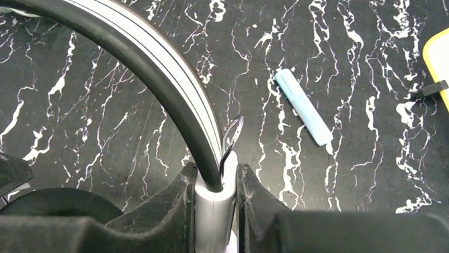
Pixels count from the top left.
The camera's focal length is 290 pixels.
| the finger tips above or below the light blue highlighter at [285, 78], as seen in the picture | below |
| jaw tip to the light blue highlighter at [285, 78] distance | 28.0 cm |
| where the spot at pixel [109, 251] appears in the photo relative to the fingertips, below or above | below |
